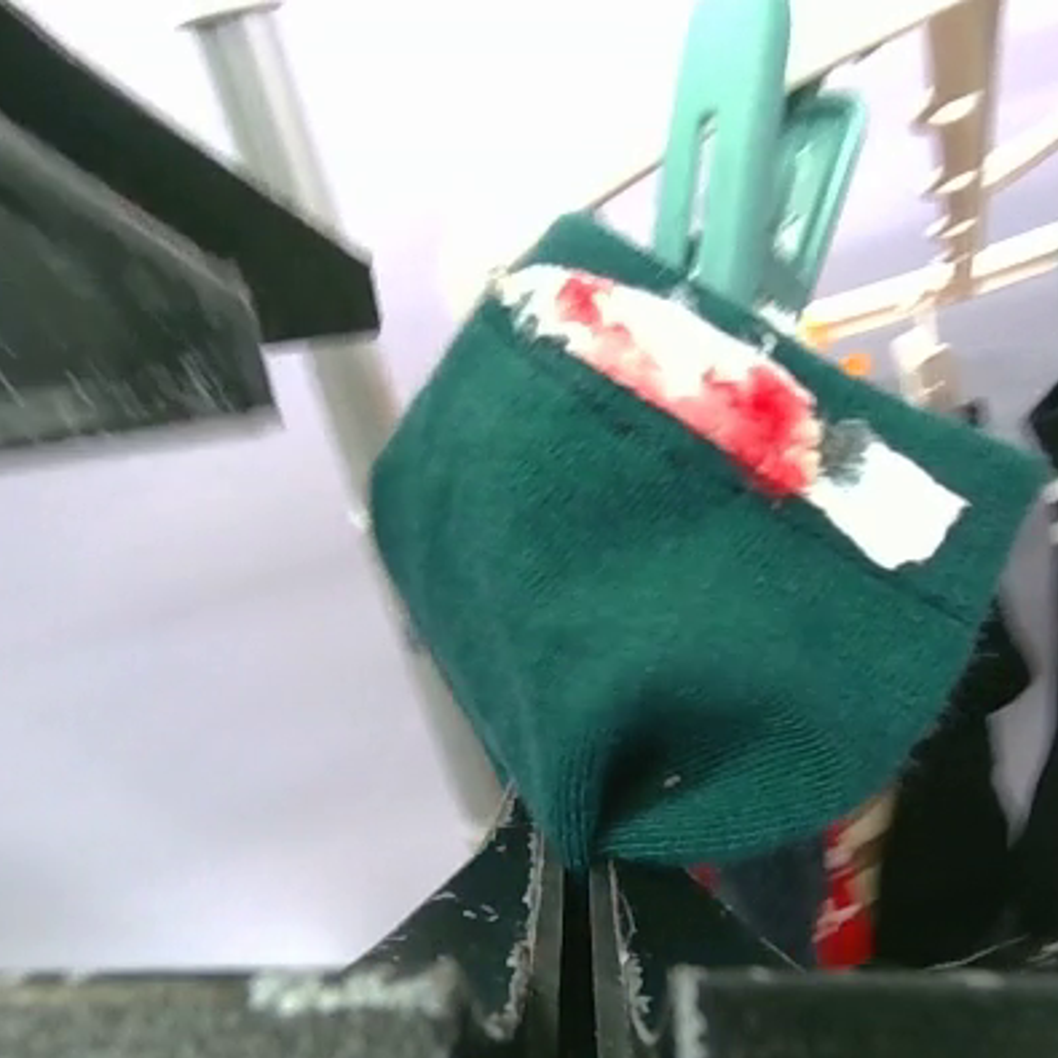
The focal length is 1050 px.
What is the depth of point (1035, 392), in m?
0.491
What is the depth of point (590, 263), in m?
0.109
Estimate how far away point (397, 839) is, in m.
0.613
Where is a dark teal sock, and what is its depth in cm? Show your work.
Pixel: (689, 617)
Opposite edges: (531, 815), (798, 341)
Apparent size = √((798 - 531)² + (815 - 341)²) = 544 px
True size ≈ 5.4 cm
Distance from the camera = focal length · true size / apparent size = 1050 · 5.4 / 544 = 10.4 cm
